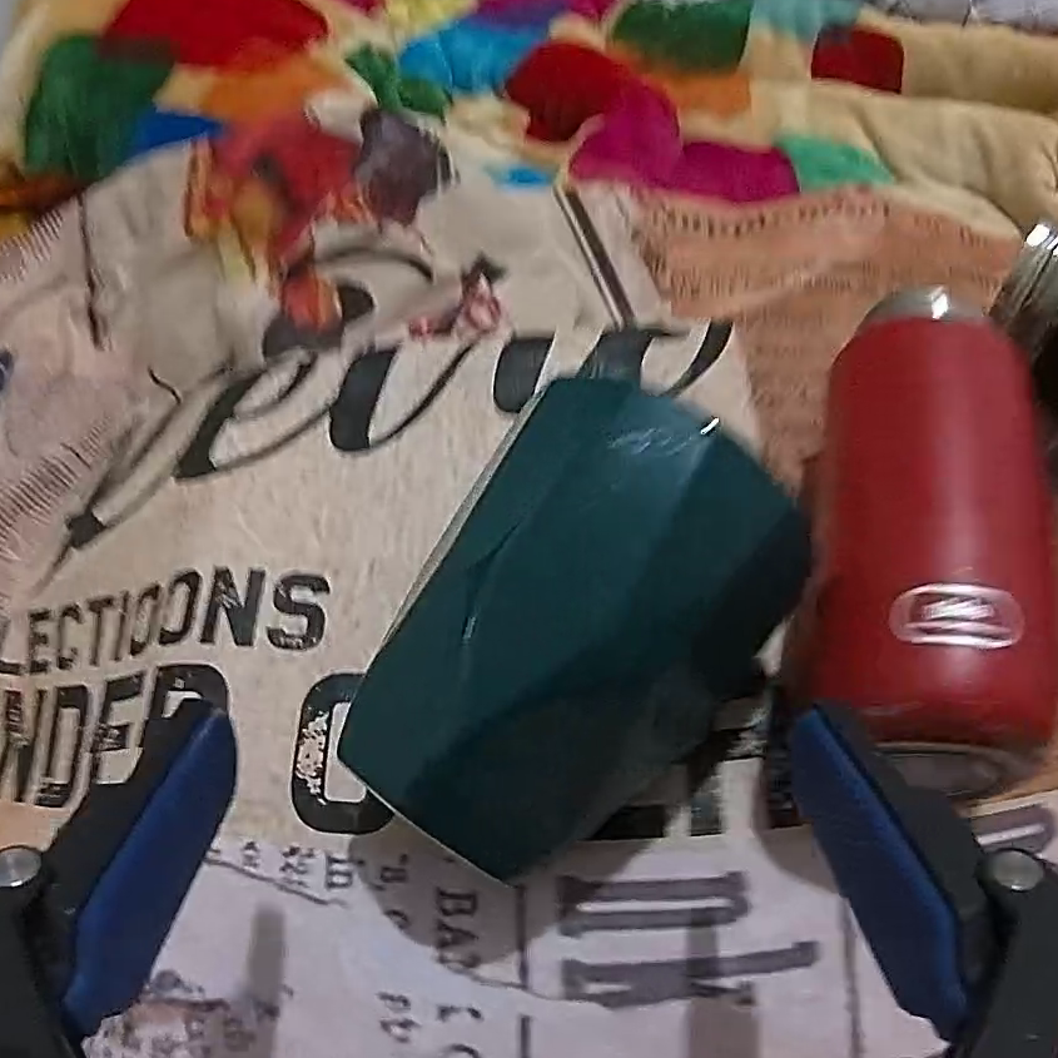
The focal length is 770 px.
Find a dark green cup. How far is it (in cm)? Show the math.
Pixel: (574, 624)
Edge pixels: (439, 840), (718, 423)
Span in pixels = √((718 − 439)² + (840 − 423)²) = 502 px
Physical span ≈ 8.8 cm
Depth = focal length × physical span / span in pixels = 770 × 8.8 / 502 = 13.5 cm
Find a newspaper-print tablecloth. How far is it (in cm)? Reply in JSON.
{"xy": [385, 1009], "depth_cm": 14.1}
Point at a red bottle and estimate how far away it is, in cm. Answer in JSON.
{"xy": [932, 536], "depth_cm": 13.6}
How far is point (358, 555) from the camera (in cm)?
20.7
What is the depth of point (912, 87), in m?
0.526
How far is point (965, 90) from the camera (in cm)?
50.3
